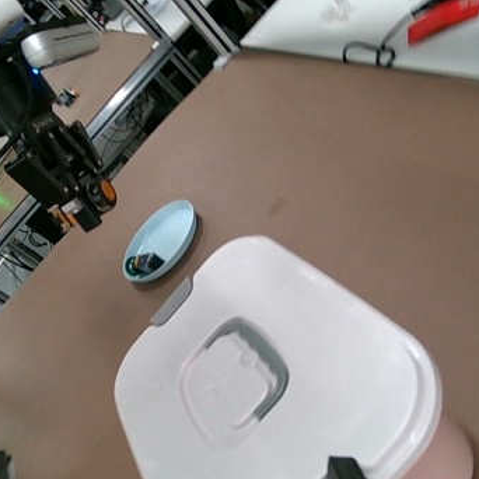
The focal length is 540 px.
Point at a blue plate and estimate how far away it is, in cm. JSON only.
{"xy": [165, 235], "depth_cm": 103.2}
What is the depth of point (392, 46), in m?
0.905
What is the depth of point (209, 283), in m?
0.566
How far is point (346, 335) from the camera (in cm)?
40.4
